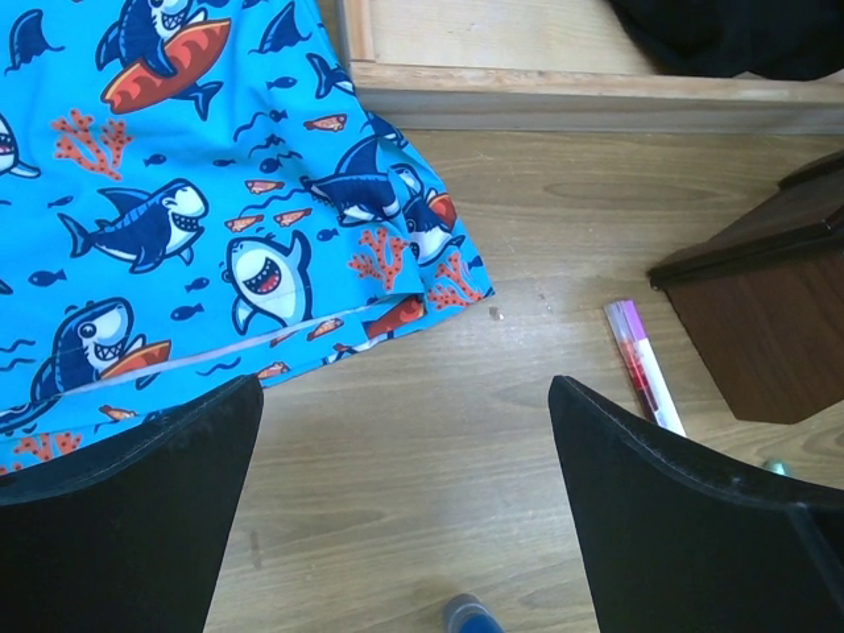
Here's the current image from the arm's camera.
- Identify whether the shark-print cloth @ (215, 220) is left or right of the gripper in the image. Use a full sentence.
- From the hand's current position, the shark-print cloth @ (215, 220) is to the left.
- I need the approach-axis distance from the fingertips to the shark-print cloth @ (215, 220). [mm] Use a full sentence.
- Measured along the approach axis, the fingertips are short of the shark-print cloth @ (215, 220) by 174 millimetres.
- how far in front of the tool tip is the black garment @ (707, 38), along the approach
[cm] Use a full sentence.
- The axial distance from the jaws to the black garment @ (707, 38) is 30.6 centimetres.
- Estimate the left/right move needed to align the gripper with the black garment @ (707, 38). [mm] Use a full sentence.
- The horizontal offset in the image from the tool tip to the black garment @ (707, 38) is 207 millimetres to the right.
